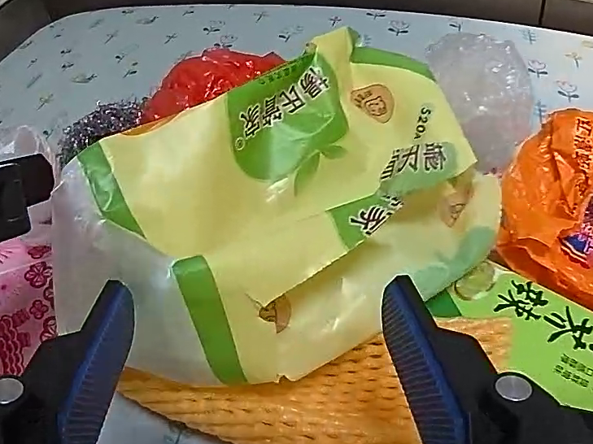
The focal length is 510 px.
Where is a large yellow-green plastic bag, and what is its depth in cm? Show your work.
Position in the image: (256, 222)
Edges: (206, 102), (329, 360)
Apparent size = √((329 - 206)² + (360 - 102)²) = 286 px
Real size ≈ 8.7 cm
Distance from the camera = focal length · real size / apparent size = 510 · 8.7 / 286 = 15.5 cm
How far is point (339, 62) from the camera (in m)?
0.184
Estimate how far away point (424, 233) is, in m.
0.165
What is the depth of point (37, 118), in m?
0.351
